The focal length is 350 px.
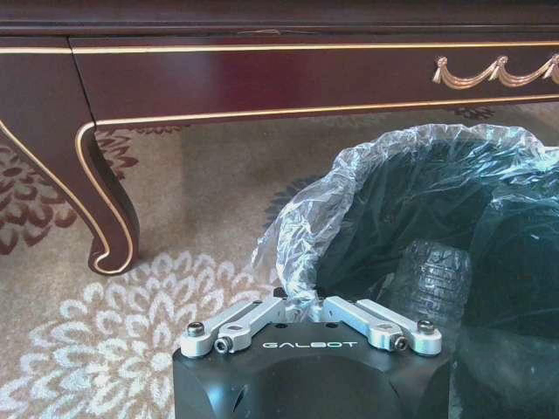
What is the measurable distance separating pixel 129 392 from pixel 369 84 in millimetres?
581

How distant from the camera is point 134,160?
93.7 centimetres

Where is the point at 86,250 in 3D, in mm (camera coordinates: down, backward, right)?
(71, -698, -398)

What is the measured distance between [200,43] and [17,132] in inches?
10.35

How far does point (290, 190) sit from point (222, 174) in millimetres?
189

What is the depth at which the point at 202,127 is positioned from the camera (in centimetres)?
109.3

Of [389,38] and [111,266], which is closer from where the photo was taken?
[389,38]

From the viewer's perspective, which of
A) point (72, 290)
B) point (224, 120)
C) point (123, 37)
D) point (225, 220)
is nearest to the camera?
point (123, 37)

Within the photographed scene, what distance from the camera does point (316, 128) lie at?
3.715 ft

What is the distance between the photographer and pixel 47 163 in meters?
0.48

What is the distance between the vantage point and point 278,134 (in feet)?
3.57

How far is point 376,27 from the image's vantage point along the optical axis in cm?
46.1

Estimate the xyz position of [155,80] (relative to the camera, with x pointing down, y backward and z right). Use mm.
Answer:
(-172, -437, -161)

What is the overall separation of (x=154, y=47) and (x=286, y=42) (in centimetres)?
16.5

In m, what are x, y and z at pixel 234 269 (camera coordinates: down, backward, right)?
(0.108, -0.686, -0.095)

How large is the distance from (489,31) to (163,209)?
2.307 ft

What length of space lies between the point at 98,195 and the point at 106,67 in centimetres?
20.4

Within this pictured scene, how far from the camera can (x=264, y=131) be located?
3.596 feet

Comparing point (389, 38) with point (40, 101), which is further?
point (389, 38)

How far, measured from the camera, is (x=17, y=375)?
512mm

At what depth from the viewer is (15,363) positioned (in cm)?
52.5

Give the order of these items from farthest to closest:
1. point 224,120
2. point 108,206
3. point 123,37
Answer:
point 108,206
point 224,120
point 123,37

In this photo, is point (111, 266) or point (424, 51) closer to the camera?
point (424, 51)
